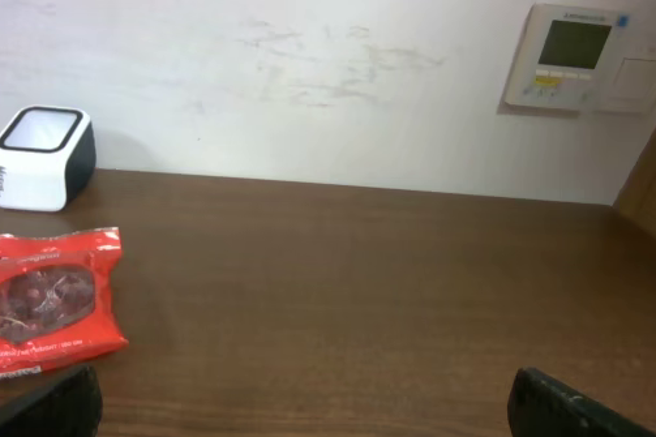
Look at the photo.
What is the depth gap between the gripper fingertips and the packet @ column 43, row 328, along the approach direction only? 0.164 metres
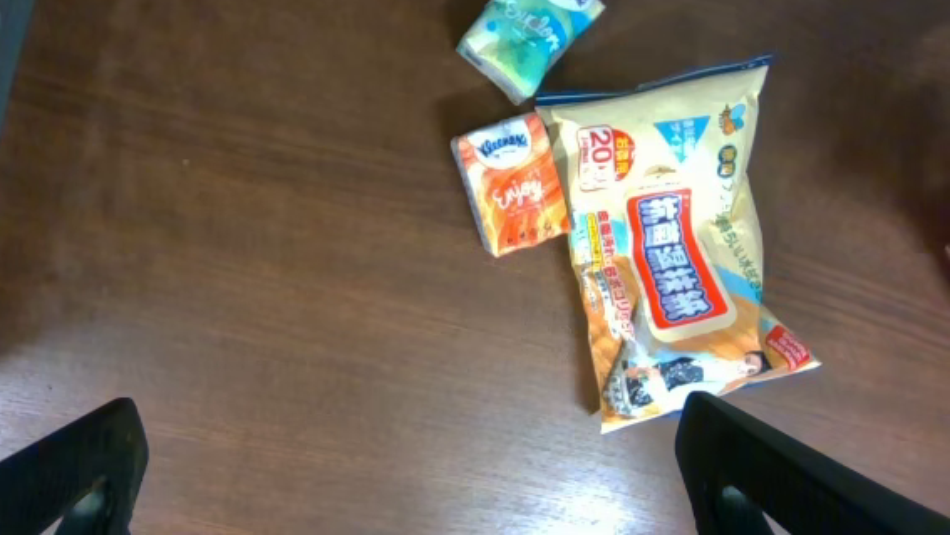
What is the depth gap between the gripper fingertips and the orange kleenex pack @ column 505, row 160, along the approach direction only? 0.235 metres
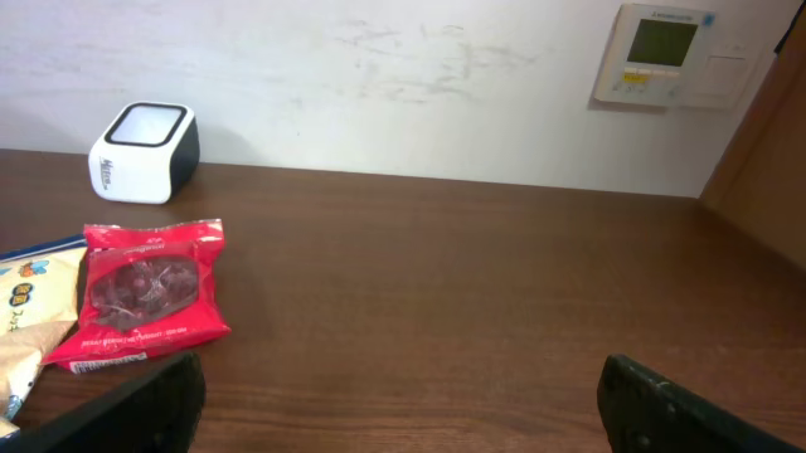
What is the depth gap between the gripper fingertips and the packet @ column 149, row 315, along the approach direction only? 0.165 metres
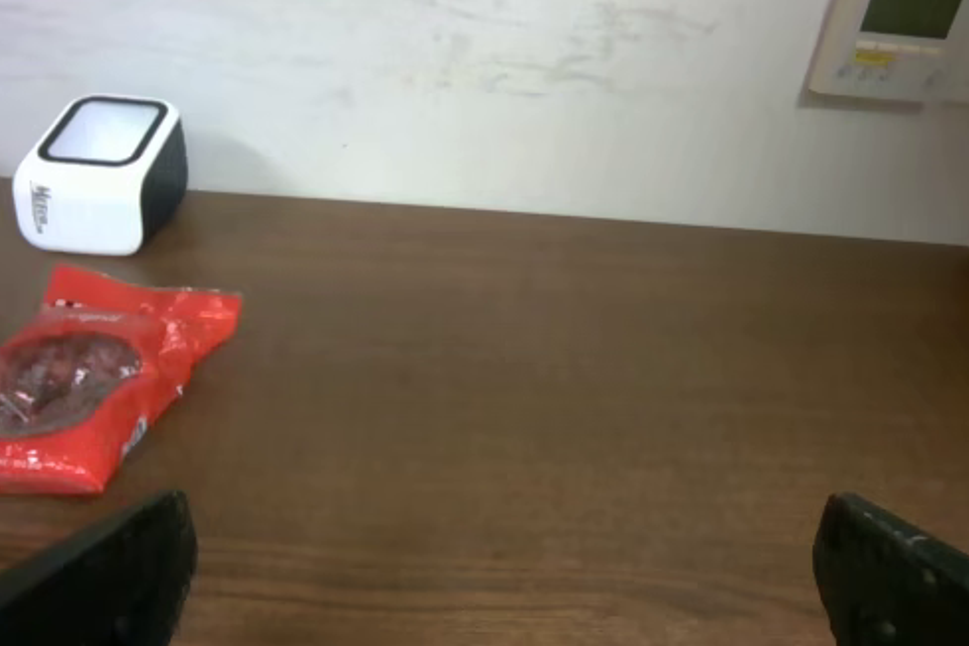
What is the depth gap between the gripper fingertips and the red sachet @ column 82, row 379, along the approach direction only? 0.194 metres
